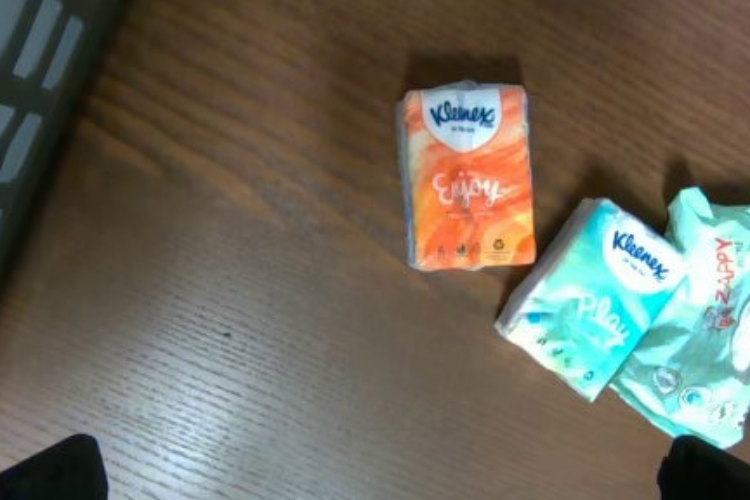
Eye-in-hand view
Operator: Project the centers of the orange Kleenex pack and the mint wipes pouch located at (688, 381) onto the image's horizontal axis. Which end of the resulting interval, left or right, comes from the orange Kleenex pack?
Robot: left
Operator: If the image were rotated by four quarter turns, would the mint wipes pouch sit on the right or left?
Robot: right
